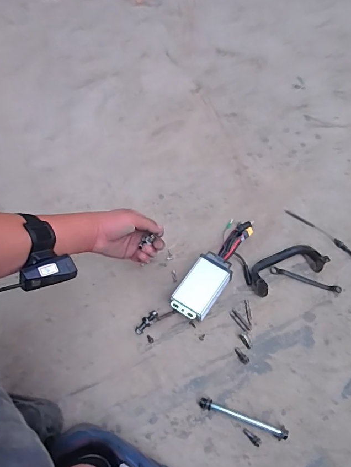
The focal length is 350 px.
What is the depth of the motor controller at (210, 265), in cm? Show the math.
Opposite edges: (246, 221), (181, 315)
True size across the view ≈ 21.8 cm
Size in the image = √((246 − 181)² + (315 − 221)²) = 114 px
Distance from the camera = focal length × true size / size in the image = 350 × 21.8 / 114 = 66.9 cm
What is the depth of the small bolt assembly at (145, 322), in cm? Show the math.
Opposite edges: (135, 332), (157, 312)
True size across the view ≈ 5.5 cm
Size in the image = √((157 − 135)² + (332 − 312)²) = 30 px
Distance from the camera = focal length × true size / size in the image = 350 × 5.5 / 30 = 64.2 cm
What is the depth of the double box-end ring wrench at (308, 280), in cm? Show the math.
Opposite edges: (269, 268), (341, 291)
True size across the view ≈ 14.8 cm
Size in the image = √((341 − 269)² + (291 − 268)²) = 76 px
Distance from the camera = focal length × true size / size in the image = 350 × 14.8 / 76 = 68.2 cm
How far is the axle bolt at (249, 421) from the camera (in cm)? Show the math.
Opposite edges: (198, 400), (288, 436)
True size across the view ≈ 15.7 cm
Size in the image = √((288 − 198)² + (436 − 400)²) = 97 px
Distance from the camera = focal length × true size / size in the image = 350 × 15.7 / 97 = 56.6 cm
